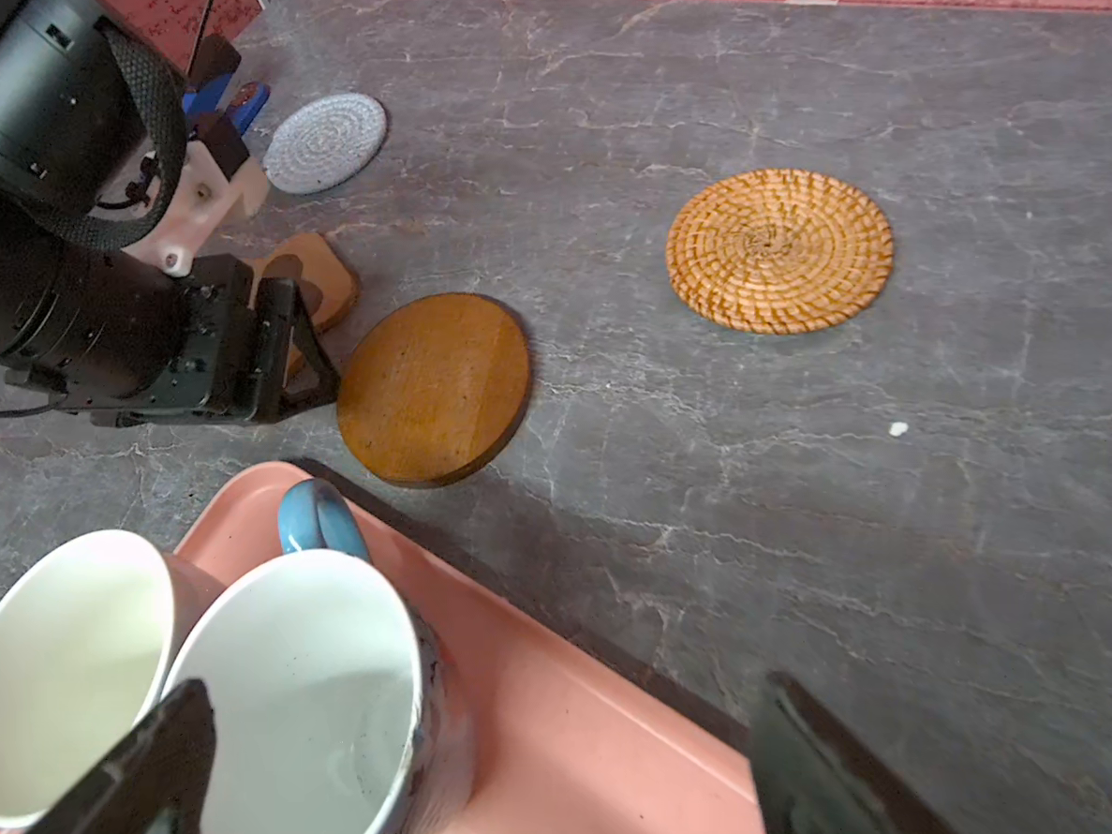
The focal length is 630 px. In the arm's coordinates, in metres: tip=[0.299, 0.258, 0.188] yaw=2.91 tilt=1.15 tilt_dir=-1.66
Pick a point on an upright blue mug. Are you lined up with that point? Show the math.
Upright blue mug: pixel (303, 718)
Spot straight below the gripper: (615, 810)
Offset right in the image ≈ -0.111 m
Offset up in the image ≈ 0.029 m
Image right, in the arm's axes = (cos(yaw), sin(yaw)) = (cos(2.91), sin(2.91)) = (-0.973, 0.230)
Image up, in the arm's axes = (-sin(yaw), cos(yaw)) = (-0.230, -0.973)
Move = offset right × image right + offset up × image up = -0.111 × (-0.973, 0.230) + 0.029 × (-0.230, -0.973) = (0.101, -0.054) m
Goal = tip + move = (0.299, 0.258) + (0.101, -0.054) = (0.400, 0.204) m
Length of the move = √(0.101² + (-0.054)²) = 0.115 m
Lined up (within 0.02 m)? 0.115 ≥ 0.02, so no
